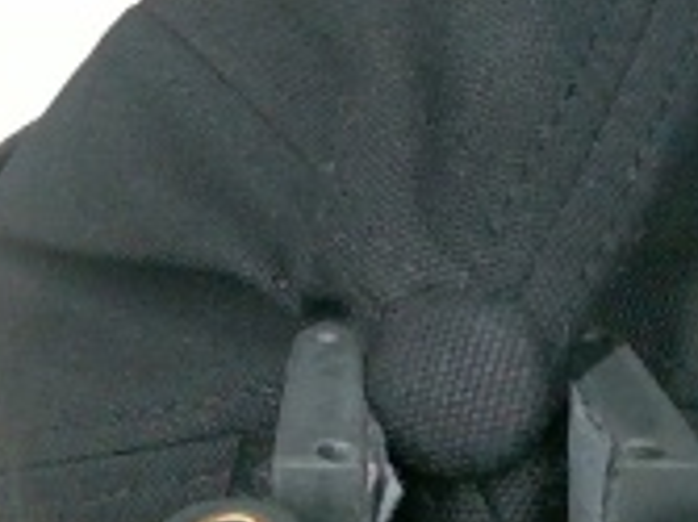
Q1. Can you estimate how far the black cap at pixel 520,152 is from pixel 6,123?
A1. 41.6 cm

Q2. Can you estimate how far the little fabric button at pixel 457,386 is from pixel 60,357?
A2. 6.2 cm

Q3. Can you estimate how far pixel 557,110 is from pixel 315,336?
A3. 4.2 cm

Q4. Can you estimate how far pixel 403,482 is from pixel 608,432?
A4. 2.3 cm

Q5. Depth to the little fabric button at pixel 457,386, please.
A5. 9.1 cm

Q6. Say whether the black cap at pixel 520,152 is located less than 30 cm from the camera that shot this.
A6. yes

